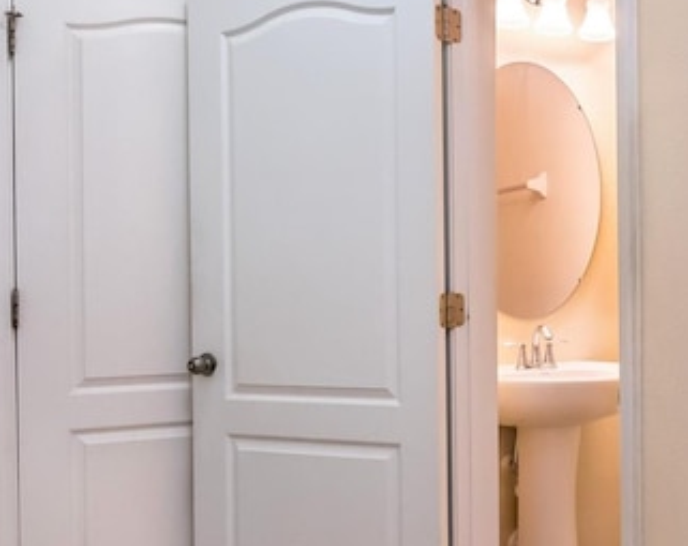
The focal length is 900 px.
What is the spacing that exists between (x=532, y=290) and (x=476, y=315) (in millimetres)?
966

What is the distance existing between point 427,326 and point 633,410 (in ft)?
2.71

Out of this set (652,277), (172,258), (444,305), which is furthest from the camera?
(172,258)

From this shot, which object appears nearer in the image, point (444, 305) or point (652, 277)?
point (652, 277)

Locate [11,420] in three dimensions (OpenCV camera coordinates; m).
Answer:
(-0.90, 0.40, 2.44)

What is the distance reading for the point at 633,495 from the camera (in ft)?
4.81

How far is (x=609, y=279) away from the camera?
334 centimetres

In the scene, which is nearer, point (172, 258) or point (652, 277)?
point (652, 277)

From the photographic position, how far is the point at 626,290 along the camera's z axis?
4.90 ft

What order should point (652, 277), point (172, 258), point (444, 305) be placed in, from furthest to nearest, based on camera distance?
1. point (172, 258)
2. point (444, 305)
3. point (652, 277)

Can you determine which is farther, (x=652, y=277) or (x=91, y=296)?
(x=91, y=296)

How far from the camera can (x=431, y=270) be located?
7.39 ft

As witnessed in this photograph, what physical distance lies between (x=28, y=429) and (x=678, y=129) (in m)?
1.86

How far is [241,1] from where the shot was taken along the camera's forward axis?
2575mm

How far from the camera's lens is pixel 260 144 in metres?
2.52

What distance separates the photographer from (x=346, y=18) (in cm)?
242

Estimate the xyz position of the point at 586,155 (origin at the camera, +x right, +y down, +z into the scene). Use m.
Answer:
(0.89, -0.43, 3.34)

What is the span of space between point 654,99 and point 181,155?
5.25ft

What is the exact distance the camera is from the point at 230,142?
8.43 ft

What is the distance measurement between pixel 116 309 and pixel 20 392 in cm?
35

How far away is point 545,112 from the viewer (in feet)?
10.8

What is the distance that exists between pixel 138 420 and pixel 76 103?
3.01 ft

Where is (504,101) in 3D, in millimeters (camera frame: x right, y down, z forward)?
(570, -602, 3224)
